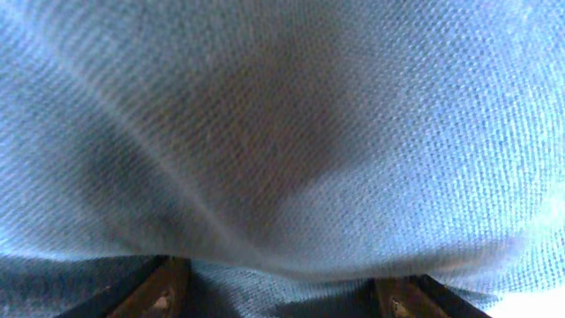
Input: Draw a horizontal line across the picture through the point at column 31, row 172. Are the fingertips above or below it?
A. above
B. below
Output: B
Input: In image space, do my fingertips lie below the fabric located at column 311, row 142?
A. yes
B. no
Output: A
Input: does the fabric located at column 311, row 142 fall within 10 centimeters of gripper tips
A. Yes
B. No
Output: A
